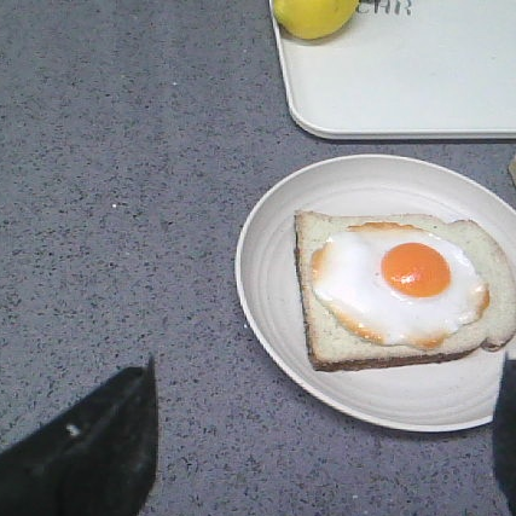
Is there more horizontal room between the plate at 447,395 and the right edge of the photo than between it and the left edge?

no

Which side of the image is free of the white tray at 415,69, right or left?

left

